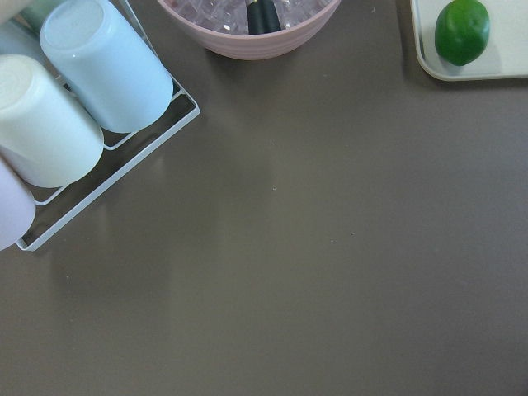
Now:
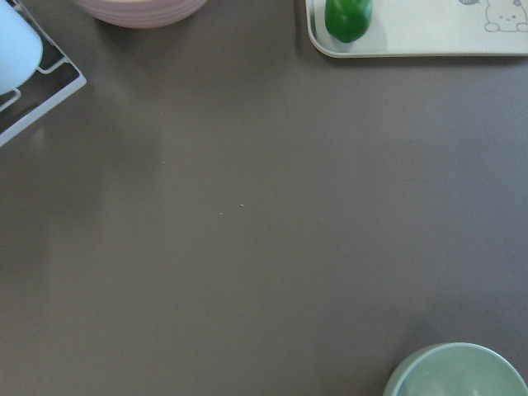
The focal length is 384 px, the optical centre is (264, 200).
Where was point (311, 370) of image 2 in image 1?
out of view
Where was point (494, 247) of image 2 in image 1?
out of view
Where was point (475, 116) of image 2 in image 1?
out of view
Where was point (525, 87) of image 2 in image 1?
out of view
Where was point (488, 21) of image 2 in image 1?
out of view
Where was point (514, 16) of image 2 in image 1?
out of view
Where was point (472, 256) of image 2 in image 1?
out of view
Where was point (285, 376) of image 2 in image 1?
out of view
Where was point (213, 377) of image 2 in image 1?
out of view
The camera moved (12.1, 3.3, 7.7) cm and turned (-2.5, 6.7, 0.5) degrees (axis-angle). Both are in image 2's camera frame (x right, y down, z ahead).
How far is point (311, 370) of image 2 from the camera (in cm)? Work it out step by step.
Match in image 1: out of view, so can't triangulate
Depth by eye ≈ 30.3 cm
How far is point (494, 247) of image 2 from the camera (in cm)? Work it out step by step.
Match in image 1: out of view, so can't triangulate
Depth by eye ≈ 33.2 cm
